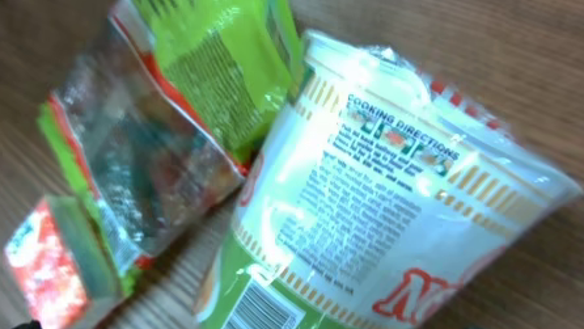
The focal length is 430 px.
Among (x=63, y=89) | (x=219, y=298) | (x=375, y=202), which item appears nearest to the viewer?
(x=375, y=202)

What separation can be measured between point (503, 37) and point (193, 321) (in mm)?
196

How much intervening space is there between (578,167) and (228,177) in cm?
14.3

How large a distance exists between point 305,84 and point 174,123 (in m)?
0.105

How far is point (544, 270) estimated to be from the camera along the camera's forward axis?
0.559ft

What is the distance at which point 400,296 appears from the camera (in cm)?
12.0

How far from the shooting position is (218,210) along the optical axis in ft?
0.720

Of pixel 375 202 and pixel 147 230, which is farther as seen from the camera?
pixel 147 230

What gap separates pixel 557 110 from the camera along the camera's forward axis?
177 millimetres

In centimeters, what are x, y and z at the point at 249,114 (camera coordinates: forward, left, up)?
(19.4, 2.0, 2.2)

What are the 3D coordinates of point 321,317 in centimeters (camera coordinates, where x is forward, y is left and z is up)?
(12.2, -0.8, -4.4)

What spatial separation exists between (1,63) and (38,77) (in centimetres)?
4.3

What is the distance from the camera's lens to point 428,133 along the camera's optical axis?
106 mm

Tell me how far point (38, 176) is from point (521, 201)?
0.275 meters

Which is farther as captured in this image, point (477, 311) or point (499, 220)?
point (477, 311)

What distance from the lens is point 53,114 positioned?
0.823 ft

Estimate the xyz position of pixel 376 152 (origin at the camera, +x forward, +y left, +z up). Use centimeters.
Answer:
(11.0, -2.1, 0.3)

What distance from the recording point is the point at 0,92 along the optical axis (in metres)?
0.290

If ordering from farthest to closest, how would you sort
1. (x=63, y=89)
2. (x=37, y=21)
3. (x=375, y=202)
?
(x=37, y=21)
(x=63, y=89)
(x=375, y=202)

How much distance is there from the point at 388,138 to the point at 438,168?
14mm

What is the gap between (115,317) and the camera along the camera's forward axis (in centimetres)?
23.4

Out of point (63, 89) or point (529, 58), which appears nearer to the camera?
point (529, 58)

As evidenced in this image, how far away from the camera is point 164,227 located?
20.9 centimetres
